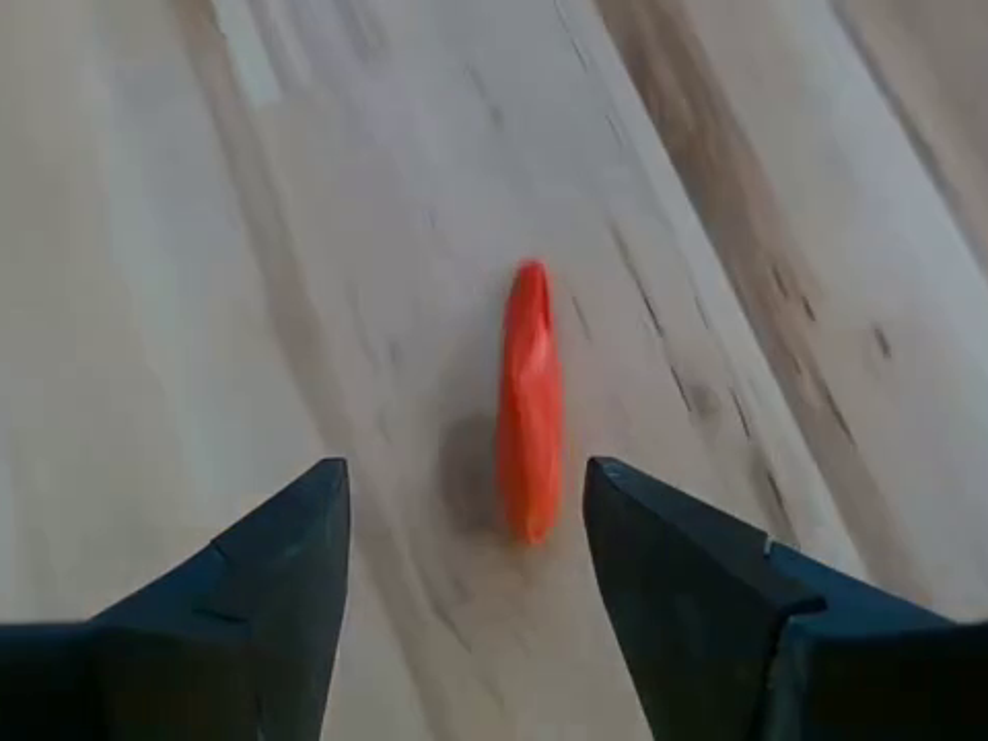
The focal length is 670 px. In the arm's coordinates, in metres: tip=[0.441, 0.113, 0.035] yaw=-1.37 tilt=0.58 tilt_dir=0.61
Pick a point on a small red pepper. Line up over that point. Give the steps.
Small red pepper: at (527, 402)
Where the gripper would land: (504, 484)
Offset right in the picture ≈ 0.004 m
Offset up in the picture ≈ 0.016 m
Picture right, in the arm's axes = (cos(yaw), sin(yaw)) = (cos(-1.37), sin(-1.37)) = (0.199, -0.980)
Picture up, in the arm's axes = (-sin(yaw), cos(yaw)) = (0.980, 0.199)
Move = offset right × picture right + offset up × picture up = 0.004 × (0.199, -0.980) + 0.016 × (0.980, 0.199) = (0.016, -0.001) m
Target = tip + move = (0.441, 0.113) + (0.016, -0.001) = (0.457, 0.112) m
Length of the move = √(0.016² + (-0.001)²) = 0.016 m
Lined up to begin with (within 0.02 m)? 0.016 < 0.02, so yes
